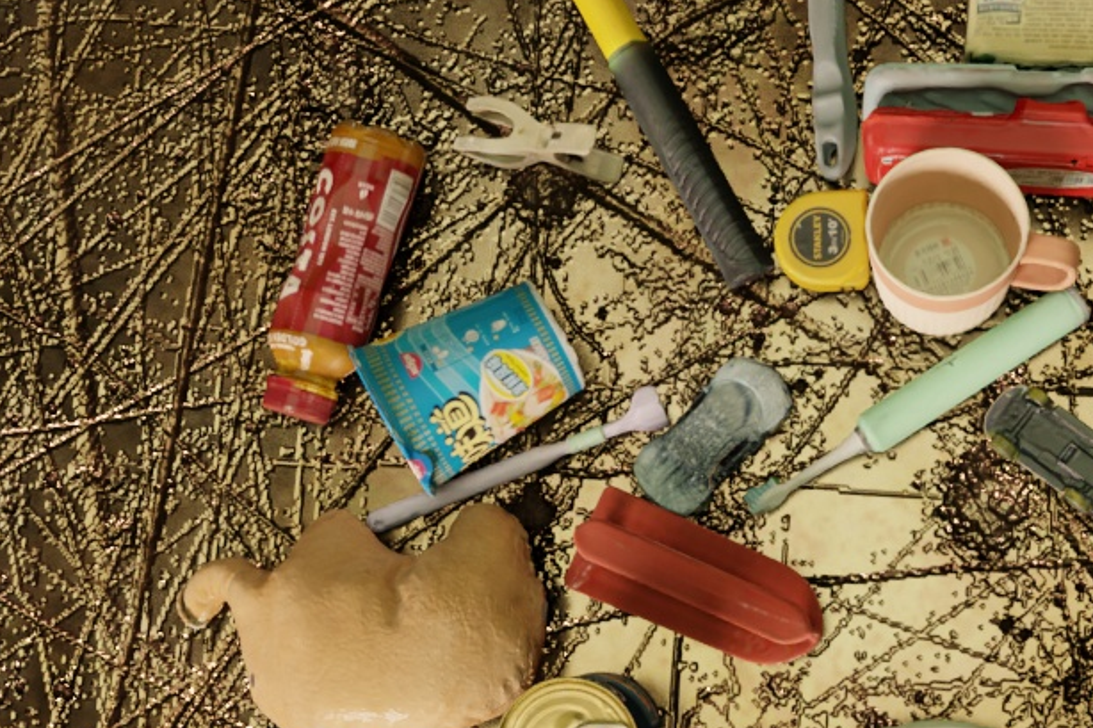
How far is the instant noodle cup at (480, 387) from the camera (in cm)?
93.0
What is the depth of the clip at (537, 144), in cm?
97.4
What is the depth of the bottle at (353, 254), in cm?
96.2
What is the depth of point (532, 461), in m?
0.944
